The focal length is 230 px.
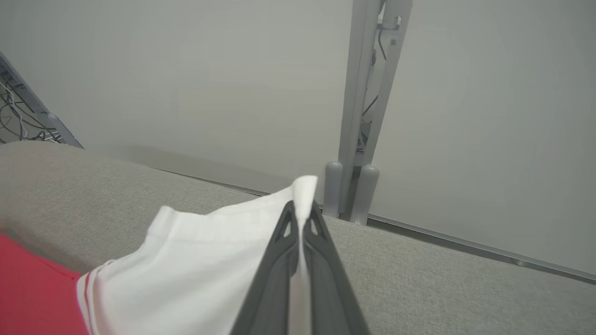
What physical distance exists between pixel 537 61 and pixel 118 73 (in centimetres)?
80.2

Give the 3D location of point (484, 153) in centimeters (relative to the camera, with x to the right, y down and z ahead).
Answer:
(32.0, -5.3, 38.1)

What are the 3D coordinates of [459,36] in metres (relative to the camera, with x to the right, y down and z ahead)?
(0.219, -0.199, 0.297)

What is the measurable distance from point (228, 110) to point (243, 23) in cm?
18.3

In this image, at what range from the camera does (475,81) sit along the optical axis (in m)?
0.321

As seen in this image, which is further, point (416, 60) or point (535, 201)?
point (535, 201)

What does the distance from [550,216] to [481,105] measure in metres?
0.269

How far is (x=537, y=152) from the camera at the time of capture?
34.4 centimetres

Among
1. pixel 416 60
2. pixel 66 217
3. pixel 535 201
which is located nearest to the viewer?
pixel 66 217

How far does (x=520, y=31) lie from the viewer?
266 mm

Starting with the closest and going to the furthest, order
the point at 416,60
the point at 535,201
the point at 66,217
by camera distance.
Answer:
1. the point at 66,217
2. the point at 416,60
3. the point at 535,201

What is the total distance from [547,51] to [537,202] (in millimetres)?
266

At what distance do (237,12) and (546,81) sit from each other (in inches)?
18.32

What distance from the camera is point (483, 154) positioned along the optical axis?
1.254 ft

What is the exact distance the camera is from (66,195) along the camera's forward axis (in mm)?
313

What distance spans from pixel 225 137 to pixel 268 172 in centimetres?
14.3

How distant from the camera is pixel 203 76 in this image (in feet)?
1.599

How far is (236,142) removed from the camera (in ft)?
1.911

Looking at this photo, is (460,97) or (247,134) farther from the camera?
(247,134)

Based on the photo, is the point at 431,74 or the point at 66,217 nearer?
the point at 66,217

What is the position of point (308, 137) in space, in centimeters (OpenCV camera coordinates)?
(2.5, -10.4, 49.3)

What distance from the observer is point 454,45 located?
30.5cm

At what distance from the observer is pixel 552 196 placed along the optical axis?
37.6 centimetres
